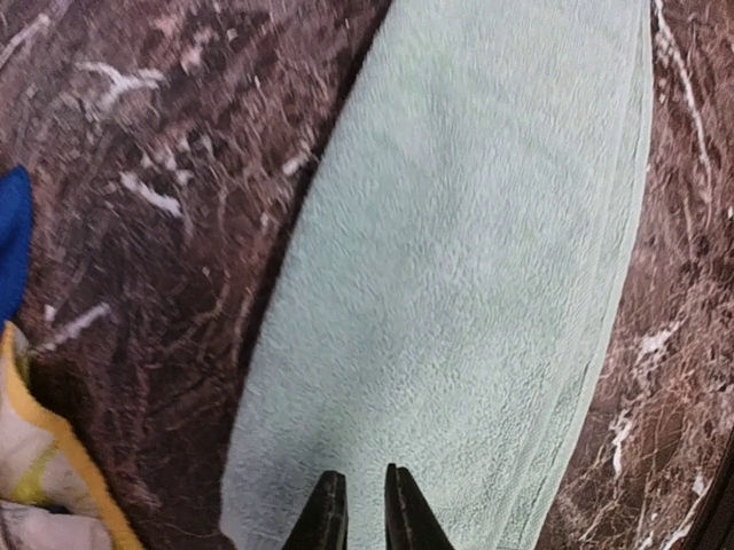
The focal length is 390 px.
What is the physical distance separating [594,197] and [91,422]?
250 mm

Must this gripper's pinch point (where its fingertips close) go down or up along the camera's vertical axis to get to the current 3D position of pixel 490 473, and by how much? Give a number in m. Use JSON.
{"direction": "down", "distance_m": 0.023}

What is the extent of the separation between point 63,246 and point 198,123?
3.59 inches

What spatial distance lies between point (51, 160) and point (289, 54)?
0.139m

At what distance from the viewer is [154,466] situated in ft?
0.478

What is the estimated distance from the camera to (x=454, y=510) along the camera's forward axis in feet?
0.431

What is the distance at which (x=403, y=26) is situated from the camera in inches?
5.89

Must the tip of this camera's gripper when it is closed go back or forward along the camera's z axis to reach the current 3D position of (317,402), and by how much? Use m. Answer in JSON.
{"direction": "forward", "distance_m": 0.041}

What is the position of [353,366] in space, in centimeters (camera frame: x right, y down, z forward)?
(-0.1, 3.2, 13.6)

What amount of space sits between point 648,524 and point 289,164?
0.797 feet

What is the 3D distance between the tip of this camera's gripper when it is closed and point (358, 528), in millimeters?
53

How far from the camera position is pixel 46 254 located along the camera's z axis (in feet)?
0.513

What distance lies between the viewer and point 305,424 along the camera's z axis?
132 mm

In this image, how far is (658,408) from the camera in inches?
5.37

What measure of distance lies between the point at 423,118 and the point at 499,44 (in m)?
0.057

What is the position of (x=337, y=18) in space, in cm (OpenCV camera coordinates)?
(-0.9, -12.1, 15.8)

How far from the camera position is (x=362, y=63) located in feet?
0.507

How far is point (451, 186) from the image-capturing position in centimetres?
14.5

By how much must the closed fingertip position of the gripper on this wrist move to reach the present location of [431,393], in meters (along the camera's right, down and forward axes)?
(0.024, -0.012, 0.044)

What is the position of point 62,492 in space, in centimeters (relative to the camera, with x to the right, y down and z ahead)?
(-15.2, 11.1, 14.2)

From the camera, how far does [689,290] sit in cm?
14.0

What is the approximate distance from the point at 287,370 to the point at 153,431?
75 millimetres
